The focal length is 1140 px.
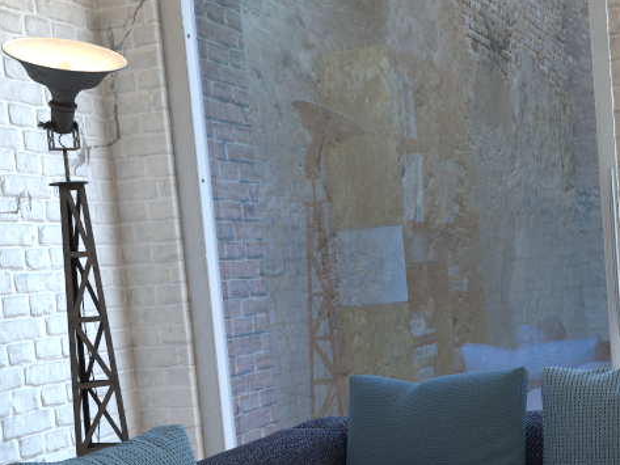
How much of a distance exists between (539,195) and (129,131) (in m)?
1.47

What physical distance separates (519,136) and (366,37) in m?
0.62

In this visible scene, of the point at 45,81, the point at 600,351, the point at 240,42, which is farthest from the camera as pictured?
the point at 240,42

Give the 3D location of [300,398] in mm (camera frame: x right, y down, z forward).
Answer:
(-33, 584, 3996)

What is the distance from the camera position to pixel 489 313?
371 cm

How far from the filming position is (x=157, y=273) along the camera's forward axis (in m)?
4.12

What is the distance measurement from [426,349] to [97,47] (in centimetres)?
139

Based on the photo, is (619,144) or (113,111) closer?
(619,144)

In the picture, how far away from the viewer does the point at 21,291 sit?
3679 mm

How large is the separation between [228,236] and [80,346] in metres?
0.86

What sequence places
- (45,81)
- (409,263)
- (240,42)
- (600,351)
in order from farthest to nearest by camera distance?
(240,42)
(409,263)
(600,351)
(45,81)

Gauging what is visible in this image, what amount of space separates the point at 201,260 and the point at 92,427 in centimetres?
95

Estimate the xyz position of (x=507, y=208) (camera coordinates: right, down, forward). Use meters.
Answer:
(0.64, -0.08, 3.68)

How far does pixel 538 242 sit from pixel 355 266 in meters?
0.64

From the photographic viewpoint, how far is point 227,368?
412 cm

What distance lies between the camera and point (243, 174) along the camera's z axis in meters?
4.09

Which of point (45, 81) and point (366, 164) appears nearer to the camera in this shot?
point (45, 81)

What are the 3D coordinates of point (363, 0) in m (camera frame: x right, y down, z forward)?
(0.18, -0.75, 3.90)

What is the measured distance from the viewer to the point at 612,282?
11.4 ft

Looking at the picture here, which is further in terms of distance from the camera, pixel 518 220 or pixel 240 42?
pixel 240 42

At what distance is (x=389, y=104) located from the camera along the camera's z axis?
152 inches

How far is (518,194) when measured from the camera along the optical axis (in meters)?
3.67

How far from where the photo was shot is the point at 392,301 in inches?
152
